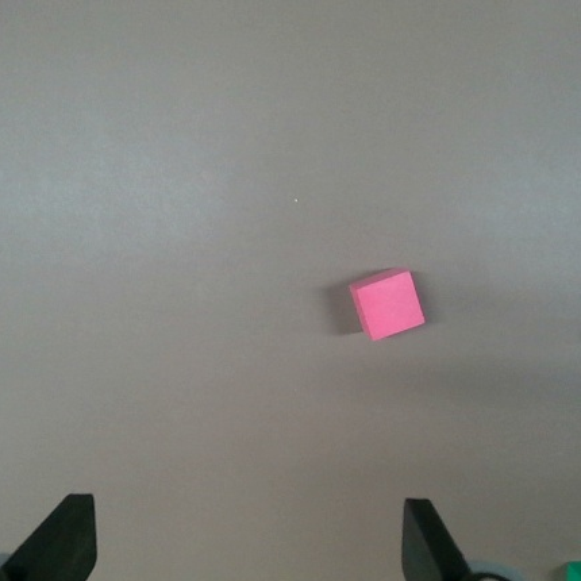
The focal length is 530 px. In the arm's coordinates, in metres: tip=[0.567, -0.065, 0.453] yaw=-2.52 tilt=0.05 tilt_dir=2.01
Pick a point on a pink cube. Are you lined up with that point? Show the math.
Pink cube: pixel (384, 297)
Where the gripper would land: (277, 331)
Offset right in the picture ≈ 0.115 m
Offset up in the picture ≈ 0.041 m
Picture right, in the arm's axes = (cos(yaw), sin(yaw)) = (cos(-2.52), sin(-2.52)) = (-0.813, -0.582)
Picture up, in the arm's axes = (-sin(yaw), cos(yaw)) = (0.582, -0.813)
Move = offset right * picture right + offset up * picture up = 0.115 * (-0.813, -0.582) + 0.041 * (0.582, -0.813) = (-0.070, -0.100) m
New position = tip + move = (0.567, -0.065) + (-0.070, -0.100) = (0.497, -0.165) m
Length of the move = sqrt((-0.070)^2 + (-0.100)^2) = 0.122 m
Lined up (within 0.02 m)? 0.122 >= 0.02, so no
